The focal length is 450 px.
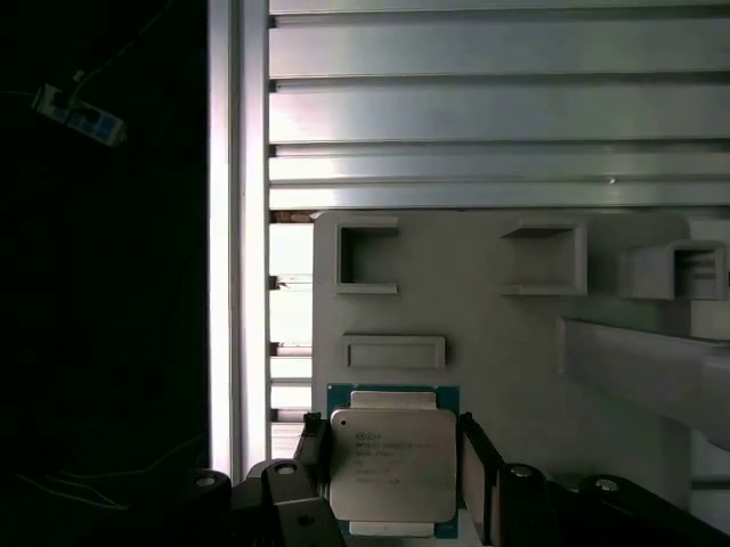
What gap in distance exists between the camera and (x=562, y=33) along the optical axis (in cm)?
26.6

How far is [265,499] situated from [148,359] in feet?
3.70

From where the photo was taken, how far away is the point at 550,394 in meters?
0.26

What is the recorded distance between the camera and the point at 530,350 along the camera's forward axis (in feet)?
0.85

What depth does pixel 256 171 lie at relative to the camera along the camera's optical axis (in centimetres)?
27.2

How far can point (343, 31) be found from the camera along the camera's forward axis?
27.1 cm

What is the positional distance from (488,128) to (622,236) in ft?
0.33

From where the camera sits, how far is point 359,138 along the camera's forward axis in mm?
270

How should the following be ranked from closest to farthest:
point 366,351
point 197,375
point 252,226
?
point 366,351 < point 252,226 < point 197,375

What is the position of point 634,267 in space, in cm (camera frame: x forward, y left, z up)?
(24.4, -14.8, 0.8)

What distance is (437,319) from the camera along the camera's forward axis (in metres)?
0.26

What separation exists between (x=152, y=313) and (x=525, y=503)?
3.763 ft

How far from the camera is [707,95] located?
26.2 cm

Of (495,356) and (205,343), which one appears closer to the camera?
(495,356)

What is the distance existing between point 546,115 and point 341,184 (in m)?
0.13

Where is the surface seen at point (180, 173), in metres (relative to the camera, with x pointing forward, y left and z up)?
(1.103, 0.446, 0.266)

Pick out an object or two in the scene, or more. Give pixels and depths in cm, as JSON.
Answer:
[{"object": "cpu", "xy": [395, 462], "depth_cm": 14.9}, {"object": "grey plate", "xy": [513, 342], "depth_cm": 25.9}, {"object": "ribbed bench", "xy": [489, 114], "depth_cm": 26.7}]

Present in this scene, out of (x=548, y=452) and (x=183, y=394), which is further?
(x=183, y=394)
